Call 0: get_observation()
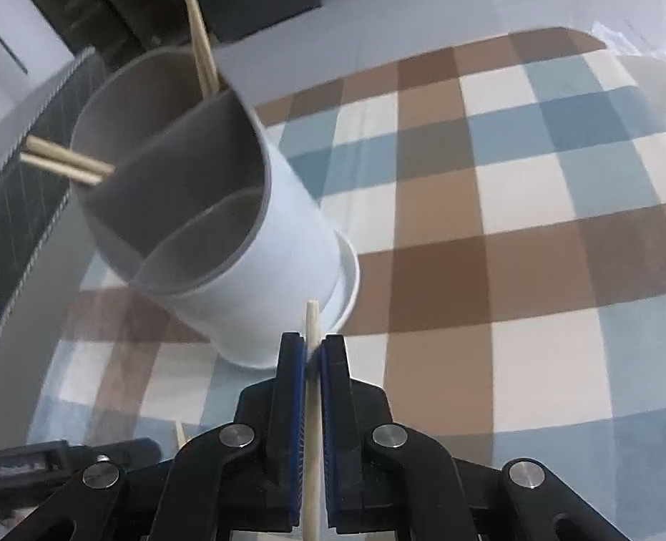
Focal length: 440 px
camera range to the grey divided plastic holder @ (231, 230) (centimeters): 22
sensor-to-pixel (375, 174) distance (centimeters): 35
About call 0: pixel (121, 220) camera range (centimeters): 23
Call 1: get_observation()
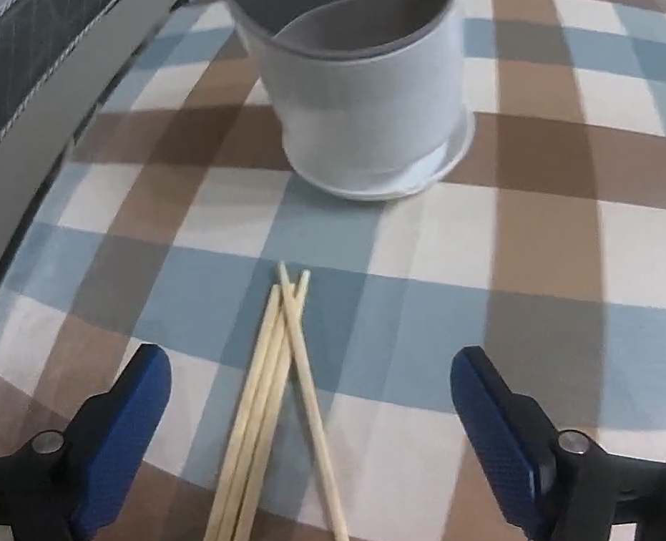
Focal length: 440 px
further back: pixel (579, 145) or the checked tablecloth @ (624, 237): pixel (579, 145)
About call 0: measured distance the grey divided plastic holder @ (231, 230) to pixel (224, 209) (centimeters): 1
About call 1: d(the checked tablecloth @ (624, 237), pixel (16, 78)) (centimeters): 92
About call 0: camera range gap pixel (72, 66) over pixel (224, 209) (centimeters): 72
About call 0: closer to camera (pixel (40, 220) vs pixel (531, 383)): pixel (531, 383)
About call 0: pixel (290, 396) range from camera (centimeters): 9
